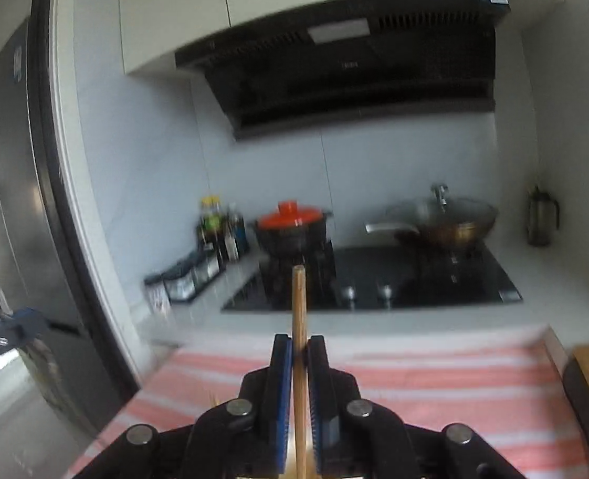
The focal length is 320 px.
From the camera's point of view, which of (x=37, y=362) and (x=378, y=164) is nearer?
(x=378, y=164)

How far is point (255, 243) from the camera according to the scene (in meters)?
1.268

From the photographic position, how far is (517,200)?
0.924 m

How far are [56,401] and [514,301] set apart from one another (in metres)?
2.138

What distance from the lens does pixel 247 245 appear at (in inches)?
48.82

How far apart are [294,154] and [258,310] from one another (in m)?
0.598

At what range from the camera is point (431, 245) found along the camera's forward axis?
70.7 centimetres

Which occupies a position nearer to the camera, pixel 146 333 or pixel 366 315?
pixel 366 315

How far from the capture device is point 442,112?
36.81 inches

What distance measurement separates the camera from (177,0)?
2.229 feet

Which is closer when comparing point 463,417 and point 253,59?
point 463,417

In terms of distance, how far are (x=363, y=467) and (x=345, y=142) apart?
108.7 centimetres

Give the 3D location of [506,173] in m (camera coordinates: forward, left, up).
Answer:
(0.916, -0.722, 0.236)

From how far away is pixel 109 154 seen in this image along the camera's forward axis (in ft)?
2.495

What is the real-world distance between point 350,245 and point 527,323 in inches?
28.33

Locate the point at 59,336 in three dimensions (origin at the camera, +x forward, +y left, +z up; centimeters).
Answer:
(92.0, 87.1, -34.5)

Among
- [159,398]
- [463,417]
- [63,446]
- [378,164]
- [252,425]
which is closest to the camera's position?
[252,425]

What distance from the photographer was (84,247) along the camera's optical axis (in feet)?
2.249

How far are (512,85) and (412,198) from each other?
561 mm

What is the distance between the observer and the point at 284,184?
1172 mm

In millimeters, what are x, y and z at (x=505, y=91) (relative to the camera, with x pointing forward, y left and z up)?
(834, -706, 513)

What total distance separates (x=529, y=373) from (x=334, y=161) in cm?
88.4

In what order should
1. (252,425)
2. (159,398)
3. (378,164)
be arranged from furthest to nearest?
(378,164)
(159,398)
(252,425)
